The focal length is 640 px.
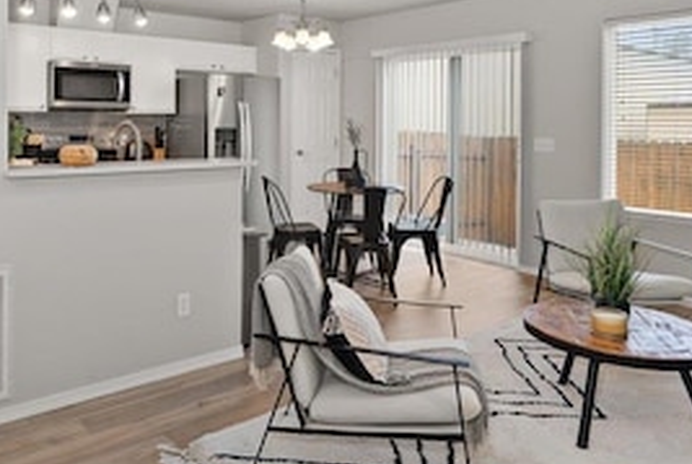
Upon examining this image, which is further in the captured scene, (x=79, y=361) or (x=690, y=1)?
(x=690, y=1)

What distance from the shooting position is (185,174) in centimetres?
349

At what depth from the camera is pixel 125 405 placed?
3.20 m

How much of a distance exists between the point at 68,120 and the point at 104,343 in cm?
381

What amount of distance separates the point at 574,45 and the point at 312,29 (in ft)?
7.87

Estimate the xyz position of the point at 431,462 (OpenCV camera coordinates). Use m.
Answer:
(0.32, 0.92, 2.88)

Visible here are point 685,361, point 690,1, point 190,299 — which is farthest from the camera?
point 690,1

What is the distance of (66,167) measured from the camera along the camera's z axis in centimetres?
299

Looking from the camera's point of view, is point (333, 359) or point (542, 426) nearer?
point (333, 359)

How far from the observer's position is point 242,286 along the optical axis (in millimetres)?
3941

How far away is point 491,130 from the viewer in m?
6.71

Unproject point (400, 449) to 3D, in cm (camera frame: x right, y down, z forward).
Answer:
(20, 91, 298)

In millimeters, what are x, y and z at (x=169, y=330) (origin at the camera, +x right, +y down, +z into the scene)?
(-998, 521, 3539)

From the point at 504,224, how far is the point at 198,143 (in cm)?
331

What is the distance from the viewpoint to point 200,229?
11.8 ft

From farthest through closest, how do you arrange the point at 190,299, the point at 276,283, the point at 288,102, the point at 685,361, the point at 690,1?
the point at 288,102
the point at 690,1
the point at 190,299
the point at 685,361
the point at 276,283

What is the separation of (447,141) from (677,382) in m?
3.79

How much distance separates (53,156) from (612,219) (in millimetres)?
4821

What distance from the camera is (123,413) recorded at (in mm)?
3120

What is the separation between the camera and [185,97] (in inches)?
265

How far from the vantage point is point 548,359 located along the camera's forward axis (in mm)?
4142

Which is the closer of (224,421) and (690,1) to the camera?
(224,421)

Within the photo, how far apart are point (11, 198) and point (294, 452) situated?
172 centimetres
